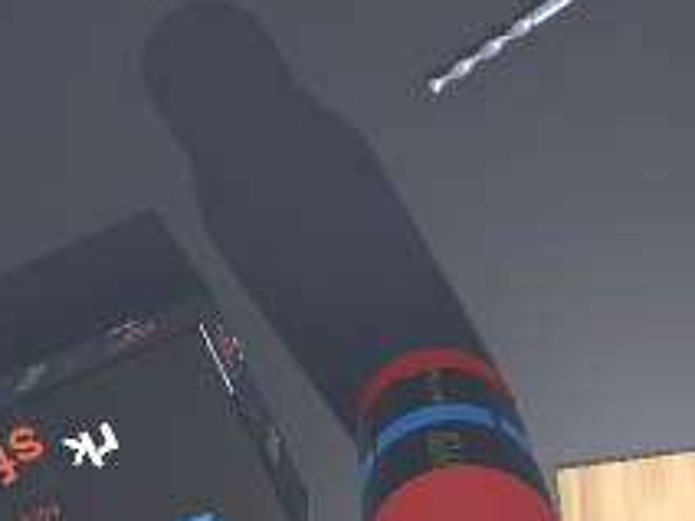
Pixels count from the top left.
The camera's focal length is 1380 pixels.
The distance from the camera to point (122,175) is 0.36 m.
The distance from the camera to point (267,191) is 0.36 m.
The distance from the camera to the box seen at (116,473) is 0.35 m.
